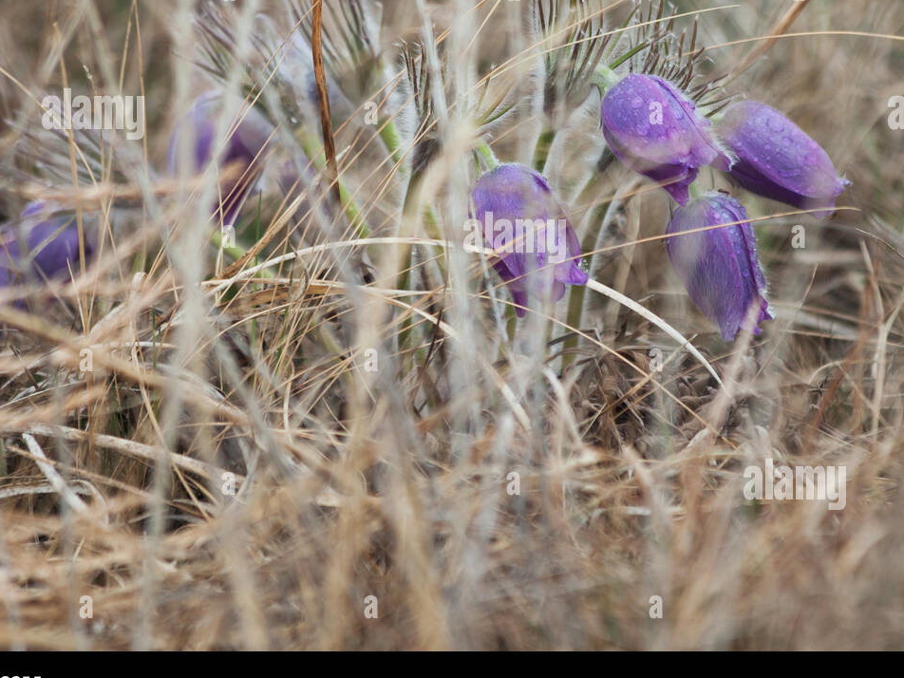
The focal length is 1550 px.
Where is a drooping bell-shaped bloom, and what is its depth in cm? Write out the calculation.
Location: (525, 235)
Opposite edges: (493, 169), (558, 299)
Size in pixels = sqrt((558 - 493)^2 + (299 - 169)^2) = 145 px
Actual size: about 3.8 cm
Distance from the camera = focal length * actual size / size in pixels = 1550 * 3.8 / 145 = 40.6 cm
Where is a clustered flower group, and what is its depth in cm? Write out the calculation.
Location: (530, 197)
Opposite edges: (5, 227), (844, 184)
Size in pixels = sqrt((844 - 5)^2 + (227 - 184)^2) = 840 px
Actual size: about 22.2 cm
Distance from the camera = focal length * actual size / size in pixels = 1550 * 22.2 / 840 = 41.0 cm
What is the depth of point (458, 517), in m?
0.353
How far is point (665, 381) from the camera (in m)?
0.419
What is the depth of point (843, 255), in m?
0.491
